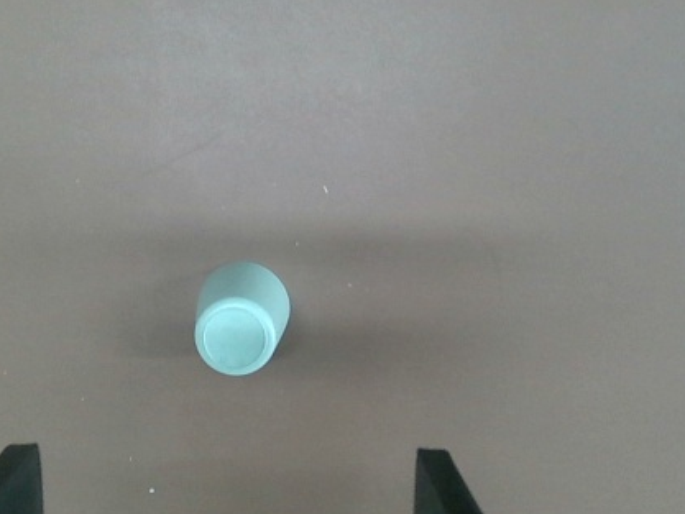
**i need the depth for the surface at (677, 176)
I need it in meters.**
0.526

**i need the depth for the surface at (565, 132)
I need it in meters.**
0.512

**i need the depth for the surface at (432, 327)
I need it in meters.**
0.533

**i need the depth for the surface at (409, 145)
I need it in meters.**
0.504

**i need the depth for the surface at (188, 96)
I need it in meters.**
0.482

**i need the depth for the surface at (51, 283)
I need it in meters.**
0.500

**Say how far the surface at (51, 283) is from the surface at (294, 156). I need it in meters.**
0.224

**I'd like the distance from the camera to the surface at (294, 156). I need it in meters.**
0.498

